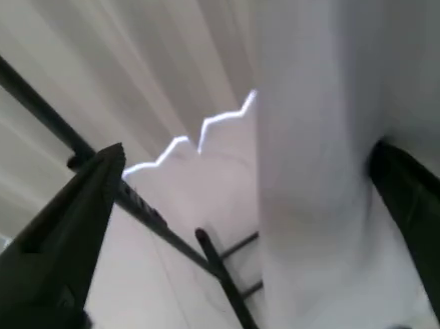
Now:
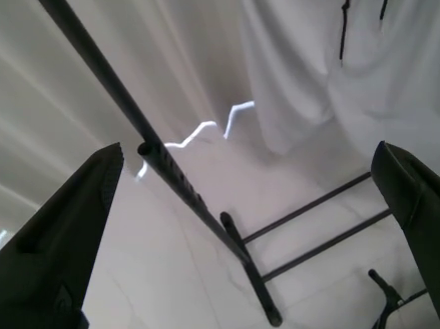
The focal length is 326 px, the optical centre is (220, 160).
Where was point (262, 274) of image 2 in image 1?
[241, 291]
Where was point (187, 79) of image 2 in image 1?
[154, 94]
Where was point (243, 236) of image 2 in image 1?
[219, 252]
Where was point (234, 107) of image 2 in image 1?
[206, 120]
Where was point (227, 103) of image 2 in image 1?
[198, 117]
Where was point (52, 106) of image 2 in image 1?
[12, 129]
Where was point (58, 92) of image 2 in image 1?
[17, 114]
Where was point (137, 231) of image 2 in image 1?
[111, 254]
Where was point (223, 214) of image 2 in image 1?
[197, 230]
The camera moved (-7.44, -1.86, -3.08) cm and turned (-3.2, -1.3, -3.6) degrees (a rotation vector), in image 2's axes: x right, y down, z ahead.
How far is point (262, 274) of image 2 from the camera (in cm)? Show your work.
Match in image 1: (241, 291)
Lens distortion: small
Without the rotation = (241, 291) rotated by (3.2, 1.3, 3.6) degrees = (240, 272)
Disparity in x = 240 - 262 = -22 px
Pixels from centre = 240 - 220 = 20 px
Depth = (focal length * move right - pixels from centre * move ahead) / disparity = (326 * (-7.44) - 20 * (-3.08)) / (-22) = (-2425.44 - (-61.6)) / (-22) = -2363.84 / (-22) = 107.4 cm
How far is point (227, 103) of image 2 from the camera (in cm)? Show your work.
Match in image 1: (198, 117)
Lens distortion: small
Without the rotation = (198, 117) rotated by (3.2, 1.3, 3.6) degrees = (209, 97)
Disparity in x = 209 - 227 = -18 px
Pixels from centre = 209 - 220 = -11 px
Depth = (focal length * move right - pixels from centre * move ahead) / disparity = (326 * (-7.44) - (-11) * (-3.08)) / (-18) = (-2425.44 - 33.88) / (-18) = -2459.32 / (-18) = 136.6 cm
